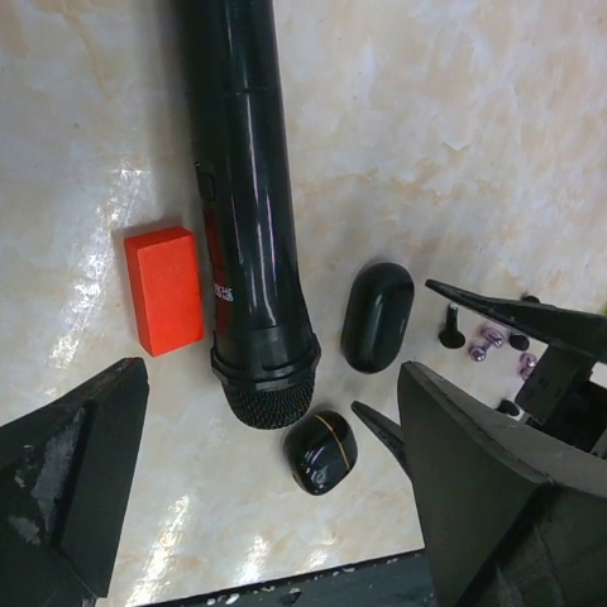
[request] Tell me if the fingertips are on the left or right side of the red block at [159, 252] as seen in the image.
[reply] right
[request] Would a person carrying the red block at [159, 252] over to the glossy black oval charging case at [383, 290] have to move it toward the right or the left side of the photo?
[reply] right
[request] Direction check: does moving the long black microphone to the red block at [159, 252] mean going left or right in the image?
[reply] left
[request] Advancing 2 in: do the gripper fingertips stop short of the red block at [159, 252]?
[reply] yes
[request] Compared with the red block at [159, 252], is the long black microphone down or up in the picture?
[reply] down
